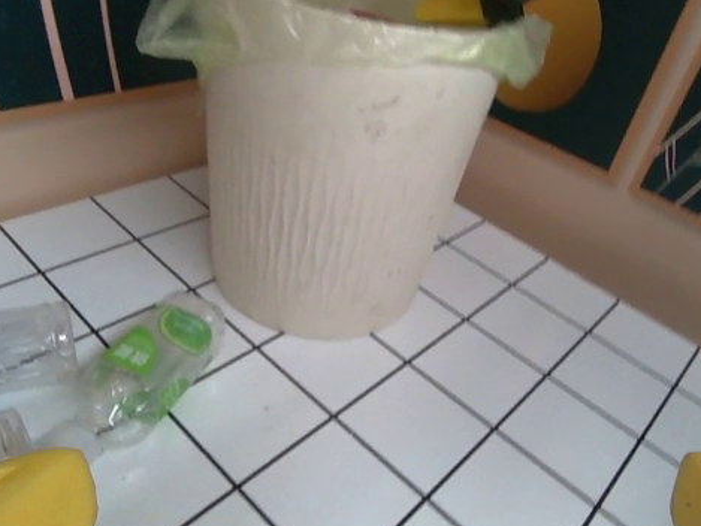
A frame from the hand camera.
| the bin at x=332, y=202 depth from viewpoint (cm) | 44.6 |
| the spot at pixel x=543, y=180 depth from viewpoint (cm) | 78.8 |
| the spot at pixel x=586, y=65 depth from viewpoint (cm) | 69.9 |
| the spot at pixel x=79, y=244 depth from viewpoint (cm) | 61.6 |
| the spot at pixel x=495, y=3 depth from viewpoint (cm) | 43.8 |
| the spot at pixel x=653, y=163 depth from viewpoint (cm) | 68.4 |
